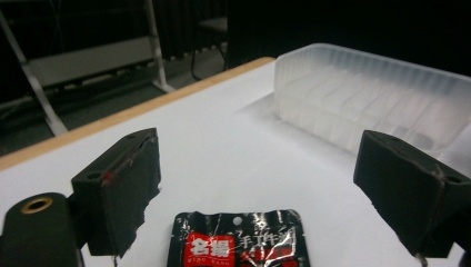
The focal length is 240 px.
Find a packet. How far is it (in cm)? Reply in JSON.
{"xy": [256, 239], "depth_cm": 21.1}
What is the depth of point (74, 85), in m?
1.888
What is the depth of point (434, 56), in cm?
69.6
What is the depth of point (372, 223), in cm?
24.1
